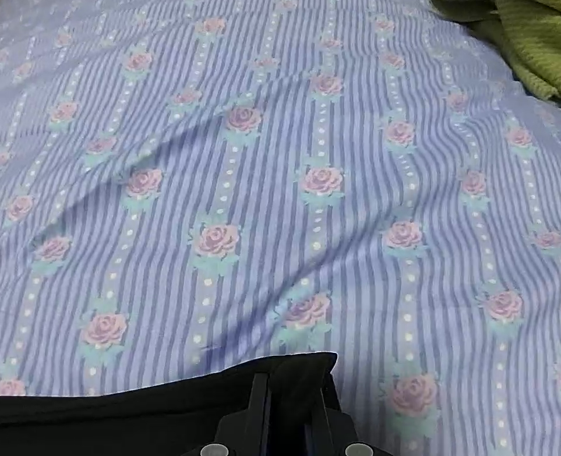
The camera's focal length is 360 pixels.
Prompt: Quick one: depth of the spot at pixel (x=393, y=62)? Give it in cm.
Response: 27.7 cm

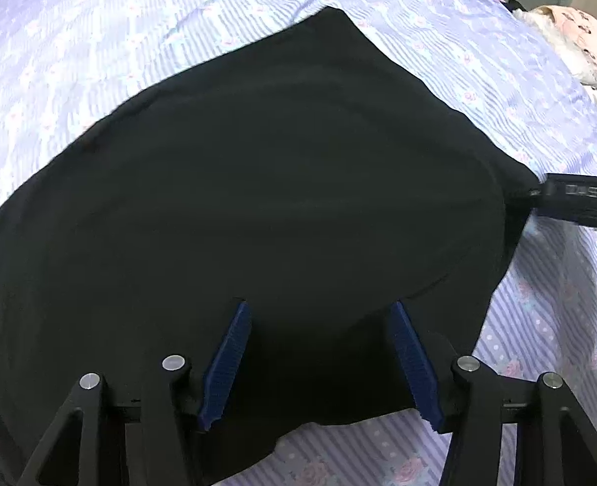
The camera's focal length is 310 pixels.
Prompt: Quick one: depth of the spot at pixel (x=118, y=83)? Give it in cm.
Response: 22.1 cm

